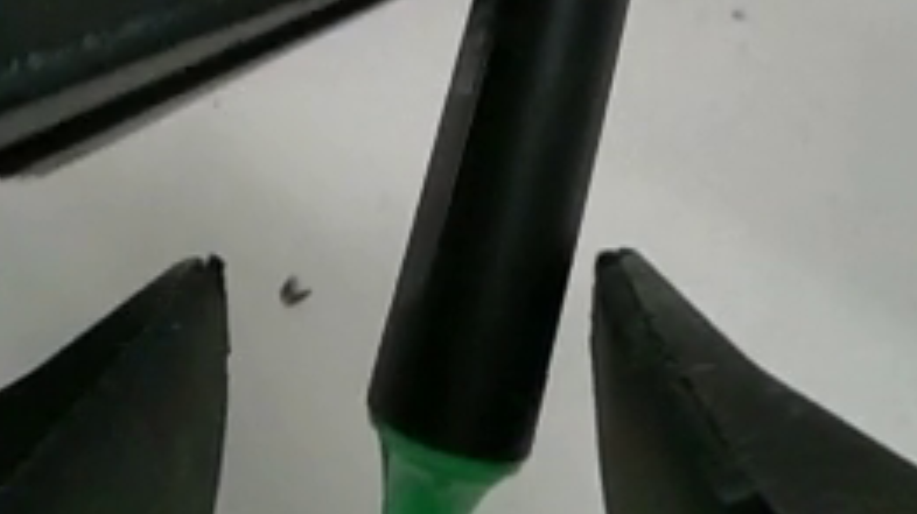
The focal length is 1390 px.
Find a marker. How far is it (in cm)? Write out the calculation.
Location: (463, 365)
Edges: (421, 197), (578, 233)
Span in pixels = sqrt((578 - 421)^2 + (233 - 197)^2) = 161 px
Actual span ≈ 1.6 cm
Distance from the camera = focal length * actual span / span in pixels = 1390 * 1.6 / 161 = 13.8 cm
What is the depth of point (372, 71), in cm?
39.3
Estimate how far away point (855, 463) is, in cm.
8.8
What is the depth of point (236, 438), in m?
0.38
